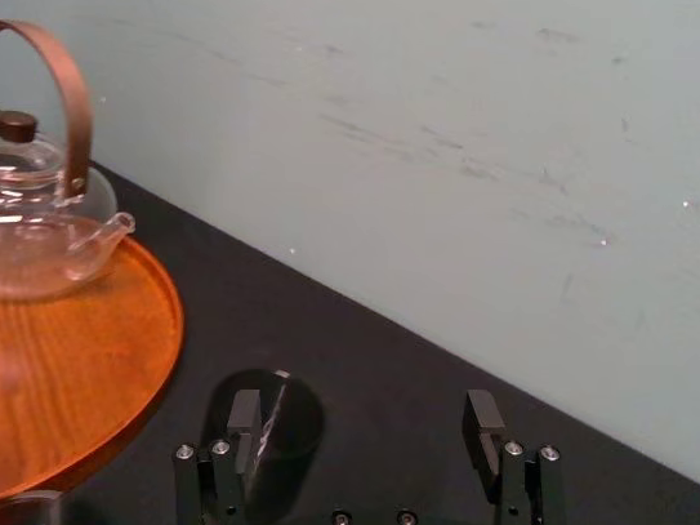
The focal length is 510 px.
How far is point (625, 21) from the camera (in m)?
0.38
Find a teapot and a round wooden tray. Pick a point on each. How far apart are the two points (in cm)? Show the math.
Teapot: at (26, 222), depth ≈ 34.9 cm
Round wooden tray: at (47, 386), depth ≈ 31.9 cm
Difference across the image ≈ 11.0 cm
Depth difference = 34.9 − 31.9 = 3.0 cm
Distance = √(difference across the image² + depth difference²) = √(11.0² + 3.0²) = 11.4 cm
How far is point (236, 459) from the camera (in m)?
0.15
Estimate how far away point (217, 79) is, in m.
0.54
